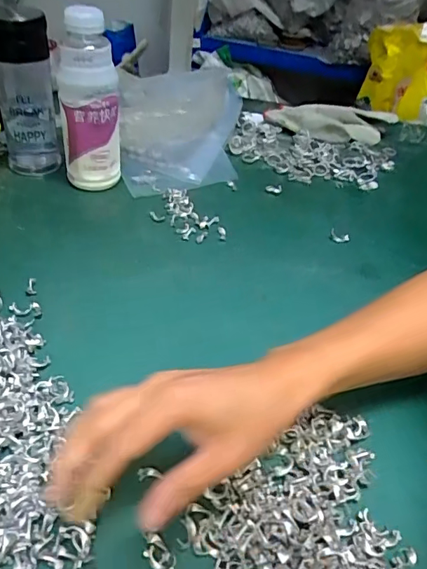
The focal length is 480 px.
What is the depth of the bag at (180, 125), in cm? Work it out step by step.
Edges: (180, 72), (180, 189)
Physical span ~ 17.5 cm
Apparent span = 189 - 72 = 117 px
Depth = focal length * physical span / apparent span = 480 * 17.5 / 117 = 71.8 cm
